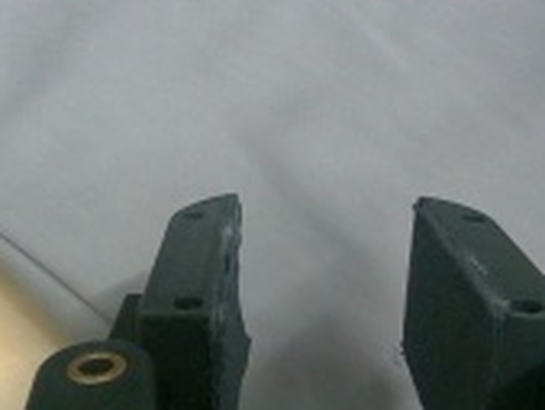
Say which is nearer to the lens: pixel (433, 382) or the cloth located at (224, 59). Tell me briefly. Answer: Should be pixel (433, 382).
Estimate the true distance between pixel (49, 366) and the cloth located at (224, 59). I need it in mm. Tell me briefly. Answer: Just about 124 mm.
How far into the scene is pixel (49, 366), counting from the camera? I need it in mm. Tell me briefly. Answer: Estimated at 72 mm.
